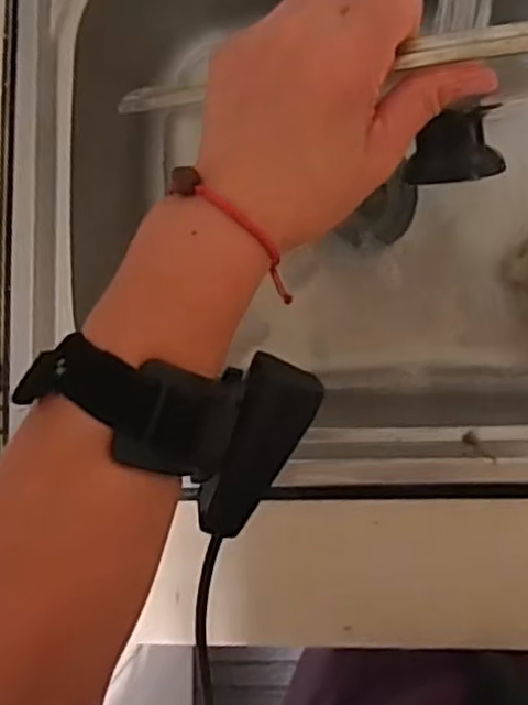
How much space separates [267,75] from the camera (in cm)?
26.7

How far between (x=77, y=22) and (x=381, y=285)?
1.057ft

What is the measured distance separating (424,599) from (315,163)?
1.008ft

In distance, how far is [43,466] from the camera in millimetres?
265

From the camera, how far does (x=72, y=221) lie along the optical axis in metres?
0.519

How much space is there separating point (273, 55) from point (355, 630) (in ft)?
1.123

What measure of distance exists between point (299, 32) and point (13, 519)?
0.196 m

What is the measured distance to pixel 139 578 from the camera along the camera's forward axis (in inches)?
11.13

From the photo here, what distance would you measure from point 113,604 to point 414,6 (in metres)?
0.239

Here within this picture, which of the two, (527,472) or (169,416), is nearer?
(169,416)

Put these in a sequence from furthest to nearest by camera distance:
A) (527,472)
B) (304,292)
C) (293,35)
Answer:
(304,292), (527,472), (293,35)

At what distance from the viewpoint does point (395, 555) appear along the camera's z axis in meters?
0.475

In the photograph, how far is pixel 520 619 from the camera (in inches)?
18.38

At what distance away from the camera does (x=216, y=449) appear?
0.293m

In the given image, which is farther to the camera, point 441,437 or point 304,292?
point 304,292

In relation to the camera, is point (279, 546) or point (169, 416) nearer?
point (169, 416)

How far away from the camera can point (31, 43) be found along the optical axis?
1.646 feet

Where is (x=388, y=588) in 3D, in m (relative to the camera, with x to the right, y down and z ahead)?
(0.076, 0.139, 0.473)

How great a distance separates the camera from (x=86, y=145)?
52.6 centimetres

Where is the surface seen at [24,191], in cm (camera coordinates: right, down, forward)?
(-16.0, -11.0, 50.2)

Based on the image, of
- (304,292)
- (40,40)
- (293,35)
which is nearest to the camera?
(293,35)

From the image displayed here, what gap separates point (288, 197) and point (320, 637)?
0.300 metres

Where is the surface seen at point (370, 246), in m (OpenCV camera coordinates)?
(0.093, -0.094, 0.641)
